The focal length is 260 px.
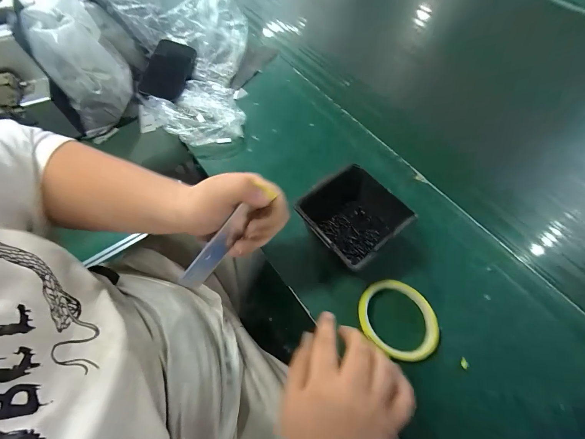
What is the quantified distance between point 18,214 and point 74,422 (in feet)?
0.679

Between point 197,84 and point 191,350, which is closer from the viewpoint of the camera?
point 191,350

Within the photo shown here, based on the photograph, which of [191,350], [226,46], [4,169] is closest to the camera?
[4,169]

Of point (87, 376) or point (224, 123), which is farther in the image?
point (224, 123)

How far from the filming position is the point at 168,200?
26.3 centimetres

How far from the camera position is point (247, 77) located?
1.863 feet

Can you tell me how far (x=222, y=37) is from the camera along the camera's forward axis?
0.610 m

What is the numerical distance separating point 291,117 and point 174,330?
15.89 inches

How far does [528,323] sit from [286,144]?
433 millimetres

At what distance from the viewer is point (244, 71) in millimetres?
572

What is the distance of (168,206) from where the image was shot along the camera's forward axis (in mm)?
264

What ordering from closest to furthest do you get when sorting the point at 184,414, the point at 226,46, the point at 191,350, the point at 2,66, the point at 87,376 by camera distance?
1. the point at 87,376
2. the point at 184,414
3. the point at 191,350
4. the point at 2,66
5. the point at 226,46

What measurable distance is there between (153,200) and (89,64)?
0.358 meters

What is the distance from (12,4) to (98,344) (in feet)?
1.802

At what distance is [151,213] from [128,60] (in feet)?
1.506

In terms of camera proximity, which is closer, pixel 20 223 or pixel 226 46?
pixel 20 223

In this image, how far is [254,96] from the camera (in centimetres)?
53.1

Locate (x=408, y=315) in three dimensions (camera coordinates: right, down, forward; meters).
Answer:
(0.157, 0.130, 0.359)

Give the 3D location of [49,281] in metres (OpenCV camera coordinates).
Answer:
(-0.214, 0.055, 0.230)

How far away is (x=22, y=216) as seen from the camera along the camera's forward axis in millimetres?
265

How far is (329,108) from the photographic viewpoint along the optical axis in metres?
0.518

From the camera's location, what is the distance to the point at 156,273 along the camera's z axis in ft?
1.460

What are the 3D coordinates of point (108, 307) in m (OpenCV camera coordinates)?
(-0.190, 0.090, 0.270)
